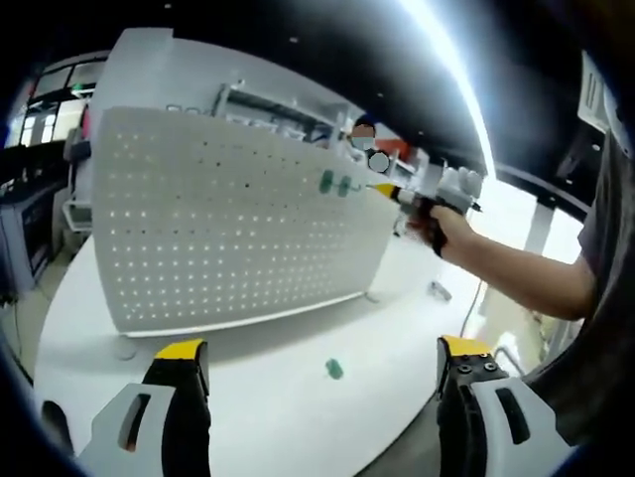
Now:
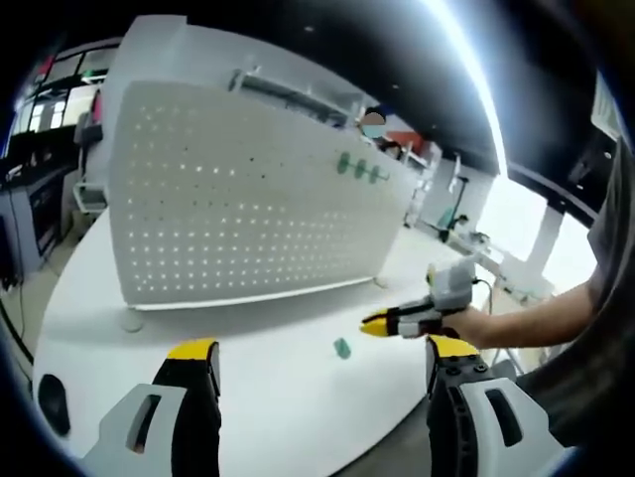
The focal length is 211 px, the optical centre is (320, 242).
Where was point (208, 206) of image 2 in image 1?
[191, 233]
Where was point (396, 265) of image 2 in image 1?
[387, 278]
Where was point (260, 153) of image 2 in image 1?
[241, 177]
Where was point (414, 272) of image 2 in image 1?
[405, 284]
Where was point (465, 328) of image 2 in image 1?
hidden
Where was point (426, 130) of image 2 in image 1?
[412, 137]
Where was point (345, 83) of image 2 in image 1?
[331, 94]
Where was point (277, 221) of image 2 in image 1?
[261, 245]
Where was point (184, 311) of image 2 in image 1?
[174, 337]
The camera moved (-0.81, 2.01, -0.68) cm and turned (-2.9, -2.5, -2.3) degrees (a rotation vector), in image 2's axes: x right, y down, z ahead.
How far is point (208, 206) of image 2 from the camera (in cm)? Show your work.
Same point in image 1: (191, 233)
Lens distortion: too large to triangulate
Depth by eye ≈ 28.3 cm
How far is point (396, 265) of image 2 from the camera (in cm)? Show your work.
Same point in image 1: (387, 278)
Lens distortion: small
Corrected for the turn = (387, 278) rotated by (2.9, 2.5, 2.3) degrees = (395, 270)
Disparity in y = 270 − 265 = 5 px, too small to triangulate
Depth by eye ≈ 86.8 cm
